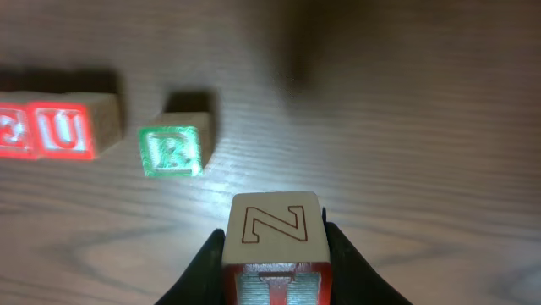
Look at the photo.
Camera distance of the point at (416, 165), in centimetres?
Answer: 17.2 cm
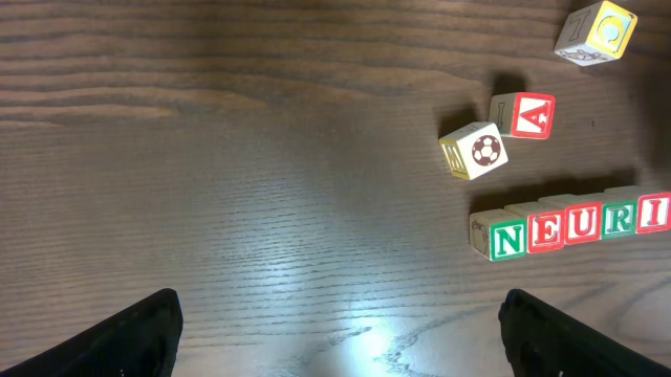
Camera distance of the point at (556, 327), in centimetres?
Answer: 7.1 cm
